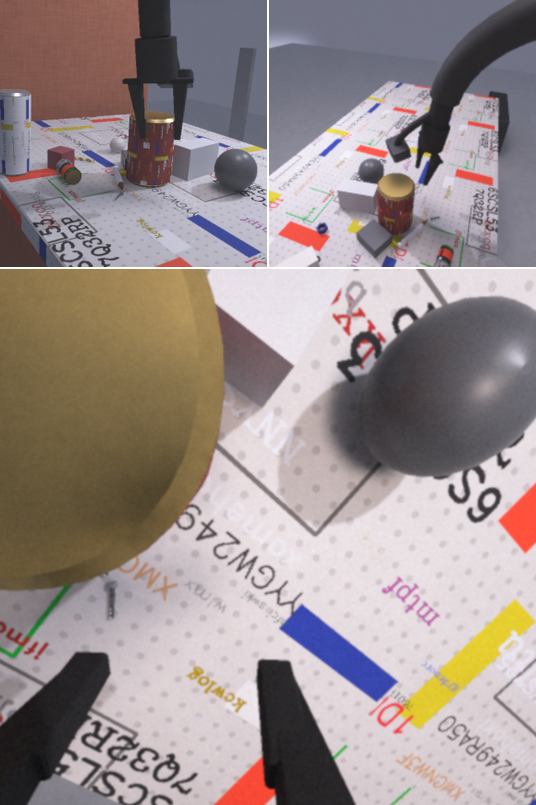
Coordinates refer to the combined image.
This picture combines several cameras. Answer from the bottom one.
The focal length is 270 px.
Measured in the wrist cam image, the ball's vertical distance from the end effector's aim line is 3.0 inches up.
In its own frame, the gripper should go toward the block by 1.0 inches to the right and 3.7 inches up.
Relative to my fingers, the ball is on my right.
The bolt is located 3.9 inches from the end effector's fingertips.
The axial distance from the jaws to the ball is 1.9 inches.
